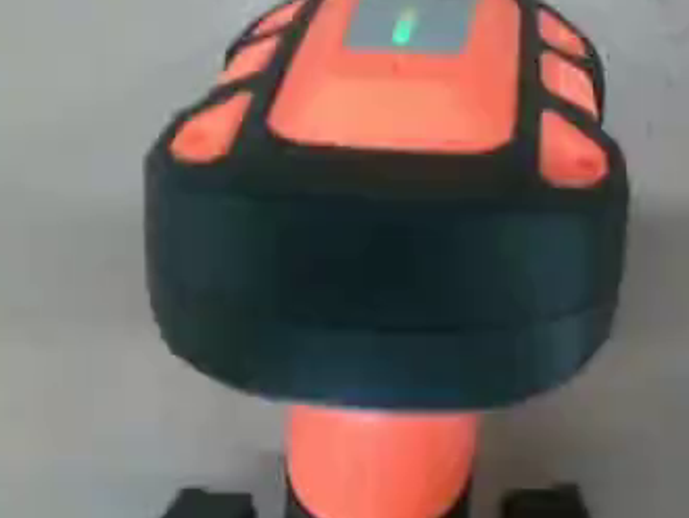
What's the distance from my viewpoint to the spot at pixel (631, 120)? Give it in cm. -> 17.4 centimeters
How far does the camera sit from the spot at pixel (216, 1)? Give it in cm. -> 18.3 centimeters
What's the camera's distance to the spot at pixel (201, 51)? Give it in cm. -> 18.5 centimeters
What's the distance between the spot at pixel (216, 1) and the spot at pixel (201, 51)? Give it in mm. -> 11 millimeters
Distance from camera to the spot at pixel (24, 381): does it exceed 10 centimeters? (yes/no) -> Yes
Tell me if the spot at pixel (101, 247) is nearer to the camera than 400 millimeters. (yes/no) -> Yes
